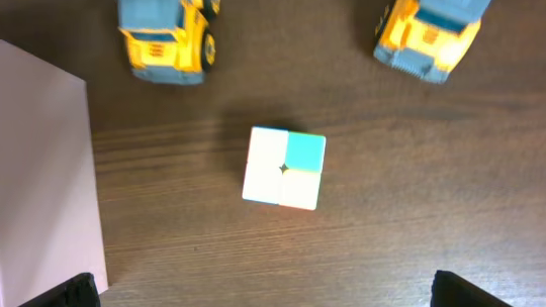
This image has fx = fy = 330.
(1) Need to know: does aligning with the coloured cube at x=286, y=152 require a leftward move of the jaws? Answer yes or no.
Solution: no
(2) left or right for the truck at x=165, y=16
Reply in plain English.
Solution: Horizontally, the truck at x=165, y=16 is offset from the gripper to the left.
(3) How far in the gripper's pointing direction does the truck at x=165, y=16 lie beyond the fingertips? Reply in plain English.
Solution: The truck at x=165, y=16 lies ahead of the gripper tips, along the gripper axis, by 0.166 m.
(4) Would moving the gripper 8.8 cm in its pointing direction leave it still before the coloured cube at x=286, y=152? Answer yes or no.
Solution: yes
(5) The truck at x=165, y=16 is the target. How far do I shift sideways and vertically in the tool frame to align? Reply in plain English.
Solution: Aligning the claw with the truck at x=165, y=16 in the gripper's frame takes 0.061 m left and 0.075 m up.
